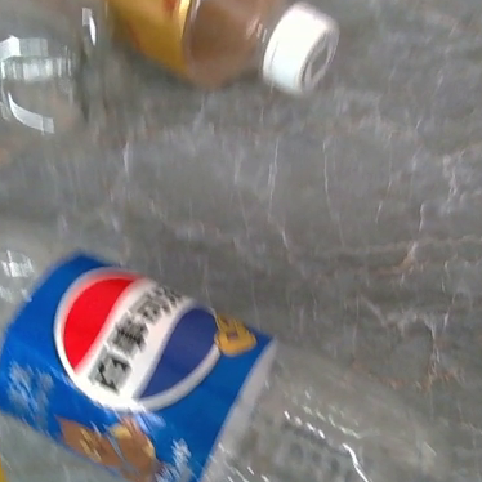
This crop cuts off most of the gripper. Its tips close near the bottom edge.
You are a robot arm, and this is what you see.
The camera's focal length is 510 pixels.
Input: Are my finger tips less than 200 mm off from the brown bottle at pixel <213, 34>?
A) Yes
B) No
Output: A
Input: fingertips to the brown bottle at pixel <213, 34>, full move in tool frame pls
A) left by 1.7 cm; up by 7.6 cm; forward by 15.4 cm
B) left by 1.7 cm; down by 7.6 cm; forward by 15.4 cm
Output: A
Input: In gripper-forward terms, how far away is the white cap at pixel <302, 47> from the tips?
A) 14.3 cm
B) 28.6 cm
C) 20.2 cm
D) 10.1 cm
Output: A
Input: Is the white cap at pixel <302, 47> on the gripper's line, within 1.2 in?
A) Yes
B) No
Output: B
